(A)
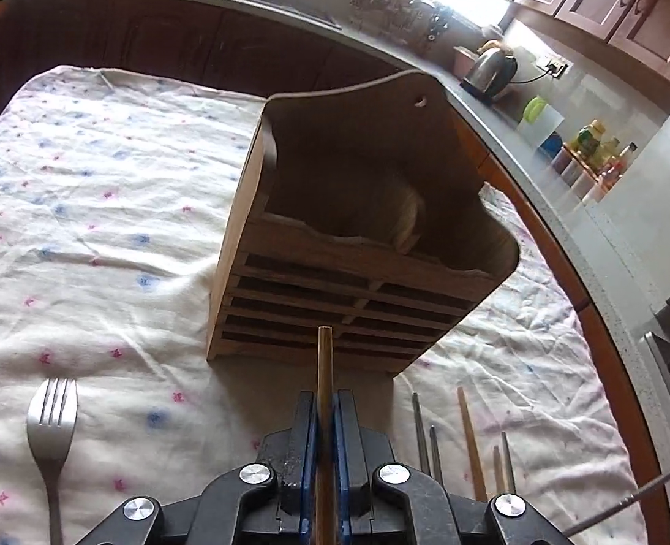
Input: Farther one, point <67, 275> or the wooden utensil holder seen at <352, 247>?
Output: point <67, 275>
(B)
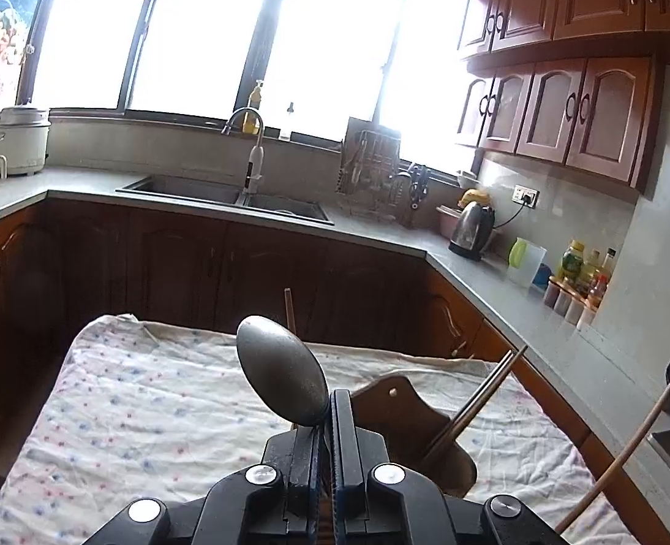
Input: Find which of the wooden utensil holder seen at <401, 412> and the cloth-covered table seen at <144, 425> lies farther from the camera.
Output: the cloth-covered table
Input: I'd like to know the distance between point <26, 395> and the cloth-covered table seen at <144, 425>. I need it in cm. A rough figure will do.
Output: 114 centimetres
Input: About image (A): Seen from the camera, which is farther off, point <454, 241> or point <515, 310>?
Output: point <515, 310>
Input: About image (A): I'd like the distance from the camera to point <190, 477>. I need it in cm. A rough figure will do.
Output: 17 centimetres
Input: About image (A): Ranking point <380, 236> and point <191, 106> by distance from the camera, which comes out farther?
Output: point <191, 106>
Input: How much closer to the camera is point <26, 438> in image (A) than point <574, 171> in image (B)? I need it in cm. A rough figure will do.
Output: 96 centimetres
